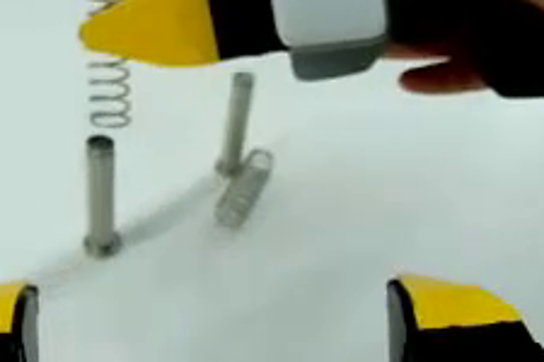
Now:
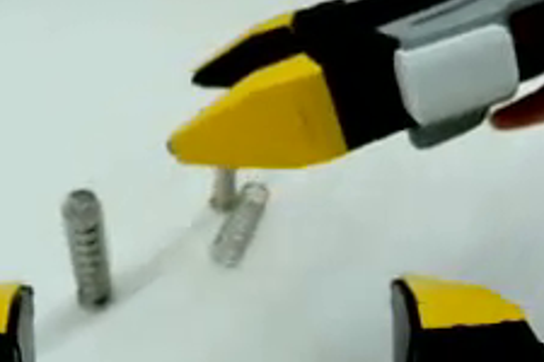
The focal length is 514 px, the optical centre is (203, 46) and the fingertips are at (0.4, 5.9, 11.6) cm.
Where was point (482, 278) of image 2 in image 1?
[477, 274]
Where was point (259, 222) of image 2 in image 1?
[262, 189]
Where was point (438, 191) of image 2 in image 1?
[439, 183]
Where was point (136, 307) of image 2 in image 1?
[142, 258]
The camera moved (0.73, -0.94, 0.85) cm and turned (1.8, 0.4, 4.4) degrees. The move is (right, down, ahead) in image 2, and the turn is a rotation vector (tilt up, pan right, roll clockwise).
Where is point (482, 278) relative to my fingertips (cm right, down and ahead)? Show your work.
Same point in image 1: (477, 274)
Lens distortion: too large to triangulate
Depth by eye ~ 20.5 cm
Right of the camera ~ 13.6 cm
Down from the camera ~ 11.4 cm
From the fingertips = (right, down, depth) - fingertips = (13.6, 11.4, 20.5) - (0.4, 5.9, 11.6) = (13.2, 5.5, 8.9) cm
Would the fingertips close on that exact spot? no
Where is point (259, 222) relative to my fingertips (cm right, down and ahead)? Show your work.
Same point in image 1: (262, 189)
Lens distortion: too large to triangulate
Depth by eye ~ 25.0 cm
Right of the camera ~ 2.8 cm
Down from the camera ~ 9.0 cm
From the fingertips = (right, down, depth) - fingertips = (2.8, 9.0, 25.0) - (0.4, 5.9, 11.6) = (2.4, 3.1, 13.4) cm
Would the fingertips close on that exact spot? no
